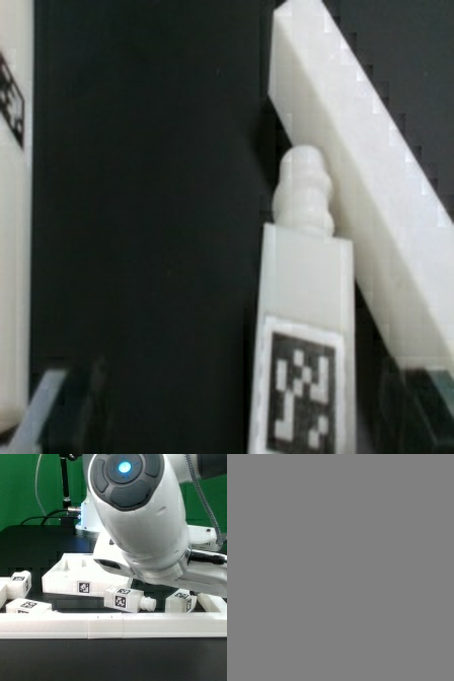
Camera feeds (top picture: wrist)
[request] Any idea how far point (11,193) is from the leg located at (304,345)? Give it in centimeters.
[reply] 12.5
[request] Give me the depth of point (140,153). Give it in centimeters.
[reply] 15.8
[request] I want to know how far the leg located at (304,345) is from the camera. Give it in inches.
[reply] 3.9
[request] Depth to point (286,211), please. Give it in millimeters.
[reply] 124
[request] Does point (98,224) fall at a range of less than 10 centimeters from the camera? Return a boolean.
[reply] False
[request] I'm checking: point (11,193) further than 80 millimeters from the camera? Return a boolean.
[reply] True
